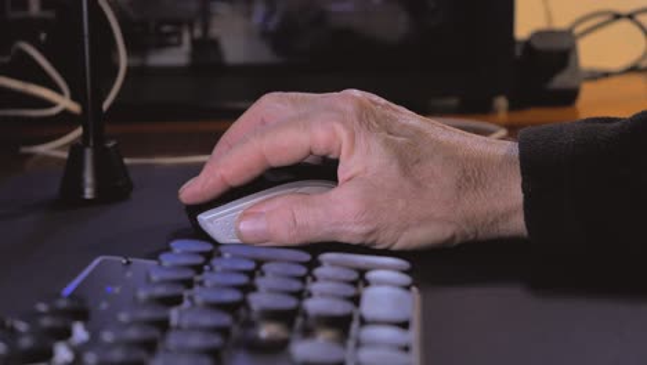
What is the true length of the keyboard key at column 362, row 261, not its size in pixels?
4cm

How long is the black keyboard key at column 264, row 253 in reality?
4cm

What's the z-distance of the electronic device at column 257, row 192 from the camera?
55cm

